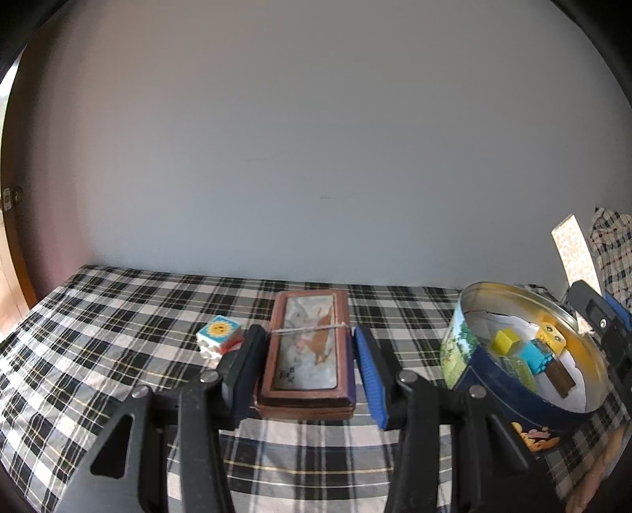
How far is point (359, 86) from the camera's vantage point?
267 millimetres

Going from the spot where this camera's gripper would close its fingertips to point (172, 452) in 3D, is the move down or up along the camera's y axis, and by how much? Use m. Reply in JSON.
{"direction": "down", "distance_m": 0.104}

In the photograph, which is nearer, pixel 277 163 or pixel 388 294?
pixel 277 163

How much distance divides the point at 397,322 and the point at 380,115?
0.974 feet

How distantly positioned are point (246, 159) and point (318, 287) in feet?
0.735

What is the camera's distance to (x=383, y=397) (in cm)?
6.8

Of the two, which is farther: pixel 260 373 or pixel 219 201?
pixel 219 201

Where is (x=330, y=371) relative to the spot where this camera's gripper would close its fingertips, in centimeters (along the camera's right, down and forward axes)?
(0.9, 0.8, -3.6)

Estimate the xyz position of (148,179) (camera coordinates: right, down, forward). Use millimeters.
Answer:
(-268, -152, 318)

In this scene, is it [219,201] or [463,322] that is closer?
[463,322]

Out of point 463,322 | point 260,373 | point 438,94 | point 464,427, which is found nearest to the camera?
point 464,427

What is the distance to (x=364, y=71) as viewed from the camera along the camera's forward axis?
25.4cm

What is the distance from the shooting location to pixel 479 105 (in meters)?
0.257

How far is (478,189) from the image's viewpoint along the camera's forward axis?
32.7 cm

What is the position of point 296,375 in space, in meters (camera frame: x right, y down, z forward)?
(-0.005, 0.044, 0.094)

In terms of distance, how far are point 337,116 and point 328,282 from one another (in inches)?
10.23

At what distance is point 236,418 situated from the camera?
0.216 feet

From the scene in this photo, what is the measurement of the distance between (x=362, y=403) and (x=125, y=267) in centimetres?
47.0

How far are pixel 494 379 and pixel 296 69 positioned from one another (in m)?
0.430

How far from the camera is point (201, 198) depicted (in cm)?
33.7

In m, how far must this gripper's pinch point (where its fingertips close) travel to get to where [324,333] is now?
0.023

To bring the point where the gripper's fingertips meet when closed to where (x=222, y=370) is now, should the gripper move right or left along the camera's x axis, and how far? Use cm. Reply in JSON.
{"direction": "left", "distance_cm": 3.1}

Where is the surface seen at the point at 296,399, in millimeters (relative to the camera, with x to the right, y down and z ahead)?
(-5, 51, 86)

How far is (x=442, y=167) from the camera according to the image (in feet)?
1.033

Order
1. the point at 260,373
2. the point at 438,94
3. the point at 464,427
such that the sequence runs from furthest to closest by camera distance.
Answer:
the point at 438,94 > the point at 260,373 > the point at 464,427

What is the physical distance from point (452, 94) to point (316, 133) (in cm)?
23.9

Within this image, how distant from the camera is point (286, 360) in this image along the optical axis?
0.099 meters
